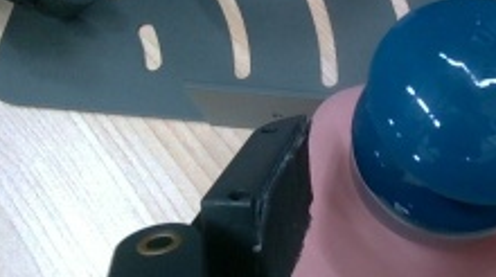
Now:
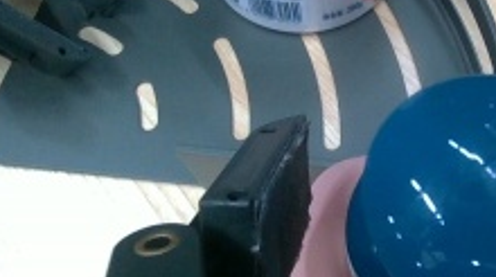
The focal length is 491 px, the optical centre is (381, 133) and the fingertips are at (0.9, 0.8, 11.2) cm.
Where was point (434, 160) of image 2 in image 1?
[426, 68]
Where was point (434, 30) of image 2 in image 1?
out of view
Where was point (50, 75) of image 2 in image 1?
[54, 18]
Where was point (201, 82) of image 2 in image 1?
[201, 23]
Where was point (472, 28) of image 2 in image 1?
out of view
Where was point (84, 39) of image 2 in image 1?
out of view
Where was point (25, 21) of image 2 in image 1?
out of view
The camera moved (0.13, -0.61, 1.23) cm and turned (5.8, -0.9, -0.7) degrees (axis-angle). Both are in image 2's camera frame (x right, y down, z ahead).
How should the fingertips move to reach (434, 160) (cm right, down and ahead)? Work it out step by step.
Match in image 1: (426, 68)
Lens distortion: small
Corrected for the turn = (426, 68) rotated by (-5.8, 0.9, 0.7) degrees = (434, 119)
Disparity in y = 119 - 160 = -41 px
Pixels from centre = 119 - 133 = -14 px
Depth = (focal length · move down - pixels from centre · move ahead) / disparity = (491 · (-0.61) - (-14) · 1.23) / (-41) = (-299.51 - (-17.22)) / (-41) = -282.29 / (-41) = 6.9 cm
Right of the camera = (x - centre x) · depth / focal length = (434 - 381) · 6.9 / 491 = 0.7 cm
Down from the camera = (y - centre y) · depth / focal length = (160 - 133) · 6.9 / 491 = 0.4 cm
Offset = (right, down, depth) - fingertips = (0.7, 0.4, 6.9) - (0.9, 0.8, 11.2) = (-0.2, -0.4, -4.3) cm
If I closed now, would that point be between the fingertips? maybe
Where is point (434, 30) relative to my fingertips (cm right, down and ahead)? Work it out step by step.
Match in image 1: out of view, so can't triangulate
Estimated depth ≈ 24.4 cm
Right of the camera = (x - centre x) · depth / focal length = (434 - 381) · 24.4 / 491 = 2.6 cm
Down from the camera = (y - centre y) · depth / focal length = (30 - 133) · 24.4 / 491 = -5.1 cm
Offset = (right, down, depth) - fingertips = (2.6, -5.1, 24.4) - (0.9, 0.8, 11.2) = (1.7, -5.9, 13.2) cm
If I closed now, would that point be between the fingertips? no
